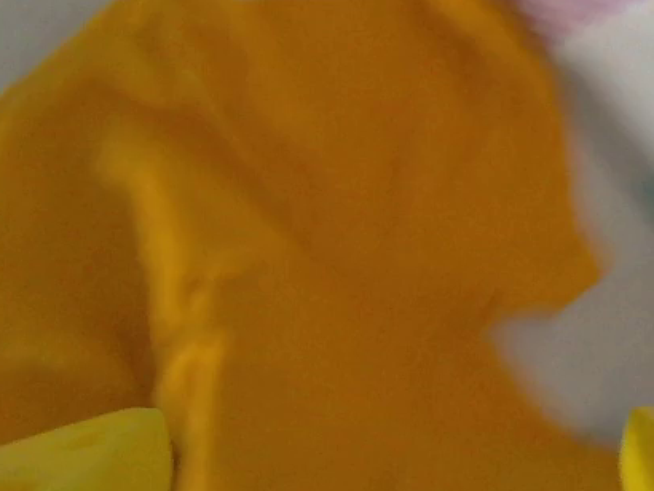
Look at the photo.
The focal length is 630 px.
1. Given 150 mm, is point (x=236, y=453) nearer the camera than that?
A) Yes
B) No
B)
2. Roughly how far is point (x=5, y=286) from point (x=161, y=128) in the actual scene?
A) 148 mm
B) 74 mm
B)
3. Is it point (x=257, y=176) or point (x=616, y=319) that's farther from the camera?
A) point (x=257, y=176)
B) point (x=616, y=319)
B)
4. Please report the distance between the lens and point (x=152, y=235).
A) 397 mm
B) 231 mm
B)
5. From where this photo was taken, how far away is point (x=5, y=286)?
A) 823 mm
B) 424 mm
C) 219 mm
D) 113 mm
C)
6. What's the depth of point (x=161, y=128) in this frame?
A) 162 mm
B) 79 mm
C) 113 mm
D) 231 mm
D)
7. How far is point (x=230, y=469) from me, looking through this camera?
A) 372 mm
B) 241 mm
B)
